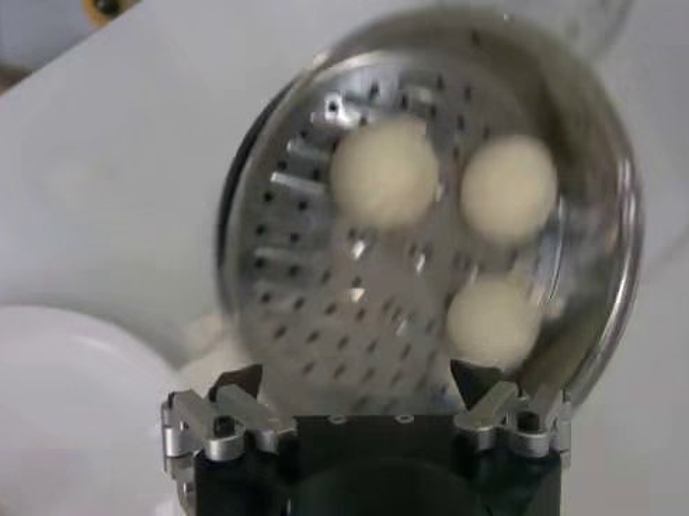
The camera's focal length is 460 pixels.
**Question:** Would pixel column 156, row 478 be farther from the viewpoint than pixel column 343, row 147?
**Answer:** yes

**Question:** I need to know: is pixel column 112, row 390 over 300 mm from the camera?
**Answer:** yes

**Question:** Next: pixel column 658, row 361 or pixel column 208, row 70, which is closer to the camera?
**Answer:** pixel column 208, row 70

